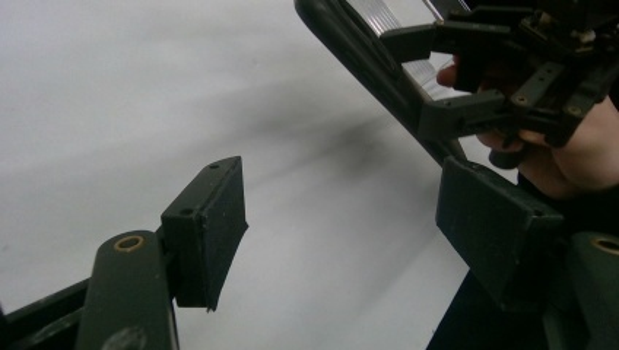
> Report the depth value at the point at (511, 206).
[1] 7.3 centimetres [2] 17.7 centimetres [3] 27.4 centimetres [4] 11.4 centimetres
1
> Find the distance between the point at (364, 162) and the camera.
[1] 26.9 centimetres [2] 42.9 centimetres
1
> Depth estimate for the point at (27, 40), please.
[1] 16.7 centimetres [2] 31.5 centimetres [3] 8.9 centimetres [4] 59.4 centimetres
1
> What's the range from the camera to the point at (272, 131)?
[1] 13.2 centimetres [2] 23.0 centimetres
2
> which of the point at (140, 130) and the point at (393, 118) does the camera see from farther away
[1] the point at (393, 118) [2] the point at (140, 130)
1
> How far into the scene is the point at (189, 328), counting from the camera?
[1] 31.2 centimetres [2] 7.4 centimetres [3] 15.2 centimetres
3
